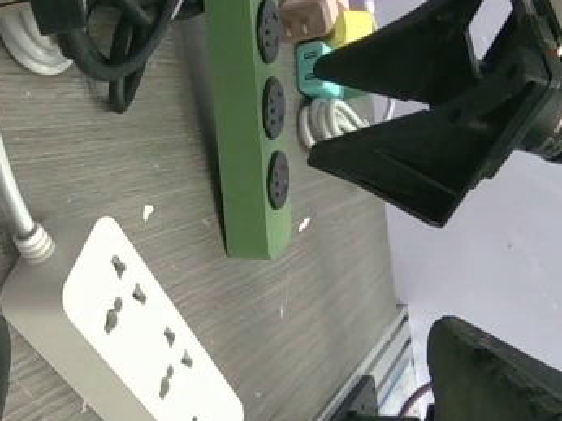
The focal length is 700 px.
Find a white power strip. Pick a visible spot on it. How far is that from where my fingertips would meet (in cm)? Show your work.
Where the fingertips would meet: pixel (215, 321), depth: about 14.9 cm
White power strip: pixel (86, 301), depth: about 26.6 cm
Ahead = object depth - fingertip depth = 26.6 - 14.9 = 11.7 cm
Right of the fingertips: about -5.1 cm
Down from the fingertips: about 0.7 cm
Straight-line distance = sqrt(ahead^2 + right^2 + down^2) = sqrt(11.7^2 + (-5.1)^2 + 0.7^2) = 12.8 cm
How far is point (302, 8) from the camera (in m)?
0.536
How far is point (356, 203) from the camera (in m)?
0.722
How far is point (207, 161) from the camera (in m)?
0.431
